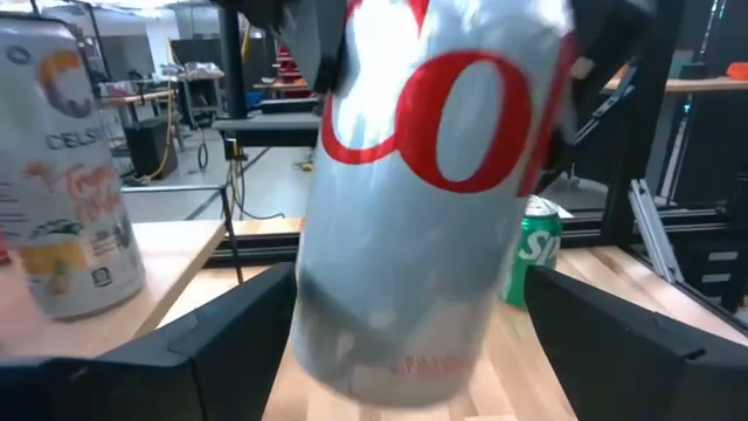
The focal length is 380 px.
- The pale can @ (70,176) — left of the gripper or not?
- yes
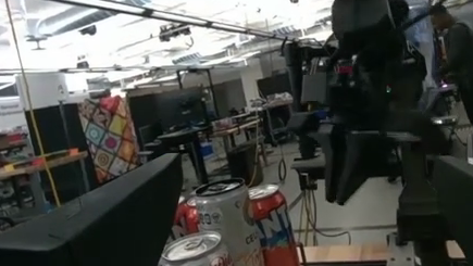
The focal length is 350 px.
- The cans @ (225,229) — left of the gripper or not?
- yes
